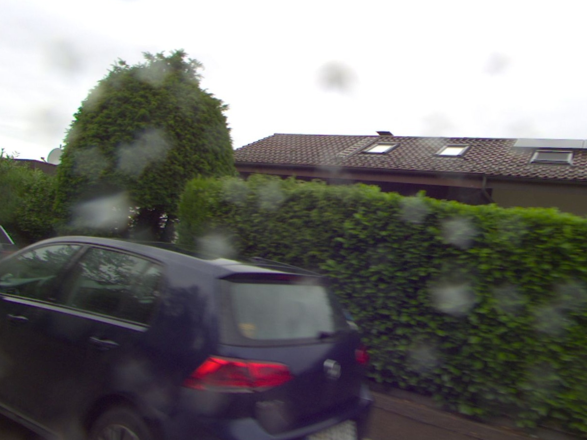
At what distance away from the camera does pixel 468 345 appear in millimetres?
4557

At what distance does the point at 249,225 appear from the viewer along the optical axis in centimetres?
640

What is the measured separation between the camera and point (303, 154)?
15.3m

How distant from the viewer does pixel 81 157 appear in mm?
8663

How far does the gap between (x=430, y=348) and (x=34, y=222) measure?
26.7 feet

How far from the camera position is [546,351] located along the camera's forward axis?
412cm

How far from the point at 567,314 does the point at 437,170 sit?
352 inches

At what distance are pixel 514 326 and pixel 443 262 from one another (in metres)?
0.90

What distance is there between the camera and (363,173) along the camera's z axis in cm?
1395

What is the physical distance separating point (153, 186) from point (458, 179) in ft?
25.7

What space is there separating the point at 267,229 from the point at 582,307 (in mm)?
3686

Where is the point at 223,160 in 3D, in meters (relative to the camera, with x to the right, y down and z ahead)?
(-1.36, -1.11, 9.69)

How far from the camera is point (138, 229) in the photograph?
31.1 feet

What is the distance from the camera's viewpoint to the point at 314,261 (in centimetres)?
578

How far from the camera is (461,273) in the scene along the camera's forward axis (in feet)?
15.2

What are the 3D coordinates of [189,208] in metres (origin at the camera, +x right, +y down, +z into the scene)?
(-1.51, -0.15, 7.26)

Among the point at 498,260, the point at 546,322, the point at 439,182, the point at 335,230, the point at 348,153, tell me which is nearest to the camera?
the point at 546,322

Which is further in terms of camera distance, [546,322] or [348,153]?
[348,153]

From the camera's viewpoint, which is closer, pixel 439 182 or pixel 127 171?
pixel 127 171

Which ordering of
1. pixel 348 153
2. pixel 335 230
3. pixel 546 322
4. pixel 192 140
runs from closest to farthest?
pixel 546 322 → pixel 335 230 → pixel 192 140 → pixel 348 153

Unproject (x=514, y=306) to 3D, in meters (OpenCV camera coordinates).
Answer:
(2.08, 0.78, 4.37)

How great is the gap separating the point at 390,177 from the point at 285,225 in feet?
26.3

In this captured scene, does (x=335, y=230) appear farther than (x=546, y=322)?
Yes
